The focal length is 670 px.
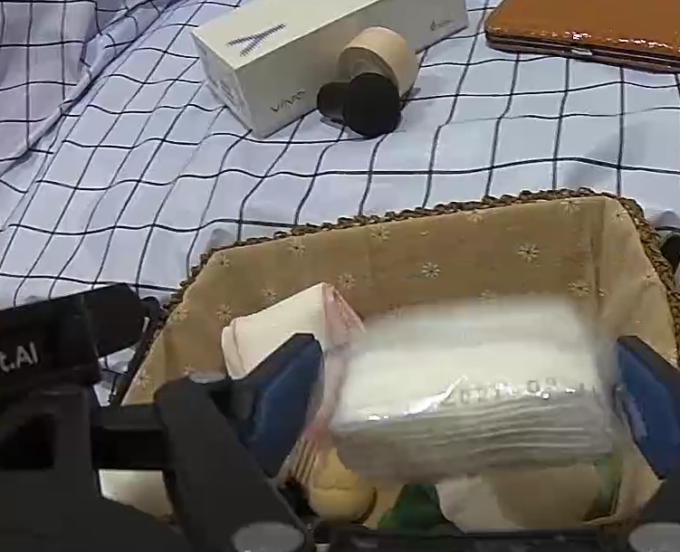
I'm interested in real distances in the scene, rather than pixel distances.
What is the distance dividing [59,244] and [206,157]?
126 millimetres

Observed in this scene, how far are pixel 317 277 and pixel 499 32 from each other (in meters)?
0.213

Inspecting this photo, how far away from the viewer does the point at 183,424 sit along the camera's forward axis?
0.087m

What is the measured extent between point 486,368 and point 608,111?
27.7 centimetres

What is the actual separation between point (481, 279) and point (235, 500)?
280 mm

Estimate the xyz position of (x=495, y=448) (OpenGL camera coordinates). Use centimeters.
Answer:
(2.8, -3.3, -12.4)

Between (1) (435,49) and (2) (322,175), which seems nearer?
(2) (322,175)

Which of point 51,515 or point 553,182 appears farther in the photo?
point 553,182

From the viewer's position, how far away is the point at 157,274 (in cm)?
39.6

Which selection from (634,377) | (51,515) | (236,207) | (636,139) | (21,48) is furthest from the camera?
(21,48)

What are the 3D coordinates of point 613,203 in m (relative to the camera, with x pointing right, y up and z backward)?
(0.125, 0.032, -0.293)

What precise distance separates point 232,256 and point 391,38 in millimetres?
169

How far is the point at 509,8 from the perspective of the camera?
1.440 feet

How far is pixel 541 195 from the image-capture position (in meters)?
0.316

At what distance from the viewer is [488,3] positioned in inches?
19.45

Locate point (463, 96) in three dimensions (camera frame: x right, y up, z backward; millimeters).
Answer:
(77, 114, -415)

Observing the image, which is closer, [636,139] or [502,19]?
[636,139]

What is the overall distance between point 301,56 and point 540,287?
0.216 meters

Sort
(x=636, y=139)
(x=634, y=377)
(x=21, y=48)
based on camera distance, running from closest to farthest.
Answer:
(x=634, y=377) < (x=636, y=139) < (x=21, y=48)

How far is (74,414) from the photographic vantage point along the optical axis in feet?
0.288

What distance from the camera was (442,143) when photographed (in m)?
0.373

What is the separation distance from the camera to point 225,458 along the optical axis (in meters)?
0.078

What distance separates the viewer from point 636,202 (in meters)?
0.314
